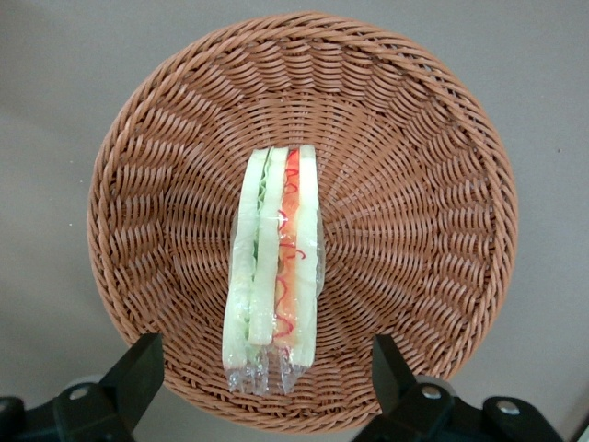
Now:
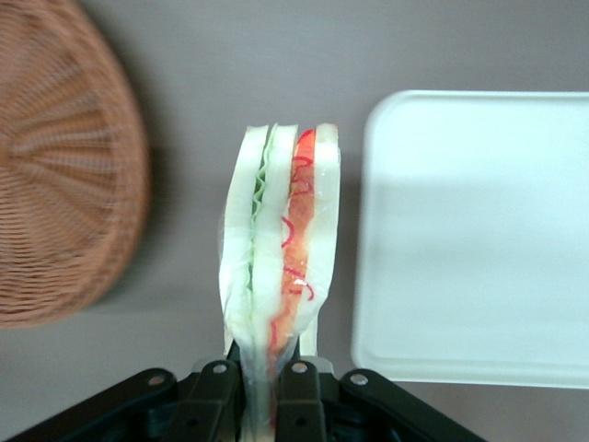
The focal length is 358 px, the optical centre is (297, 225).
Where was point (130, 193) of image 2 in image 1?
[462, 362]
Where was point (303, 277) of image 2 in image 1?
moved
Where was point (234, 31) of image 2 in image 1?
[572, 236]
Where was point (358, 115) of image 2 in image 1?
out of view
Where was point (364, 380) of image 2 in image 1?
on the gripper
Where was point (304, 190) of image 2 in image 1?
moved
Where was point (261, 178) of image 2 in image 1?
moved
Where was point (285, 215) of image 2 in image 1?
moved
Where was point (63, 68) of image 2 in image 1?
[420, 202]
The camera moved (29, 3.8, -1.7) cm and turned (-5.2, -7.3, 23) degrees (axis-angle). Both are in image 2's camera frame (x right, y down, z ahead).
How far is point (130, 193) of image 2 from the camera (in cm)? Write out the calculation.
Same point in image 1: (462, 362)
Lens distortion: small
Without the rotation = (462, 362) rotated by (5.2, 7.3, -23) degrees = (553, 248)
Parallax in x = 553 − 130 = 423 px
Pixels from centre = 553 − 297 = 256 px
Depth = (focal length × move right − pixels from centre × move ahead) ÷ parallax = (358 × 29 − 256 × (-1.7)) ÷ 423 = (10382 − (-435.2)) ÷ 423 = 10817.2 ÷ 423 = 25.6 cm
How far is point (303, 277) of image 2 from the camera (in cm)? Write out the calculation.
Same point in image 1: it moved, so can't triangulate
Depth ≈ 13.3 cm
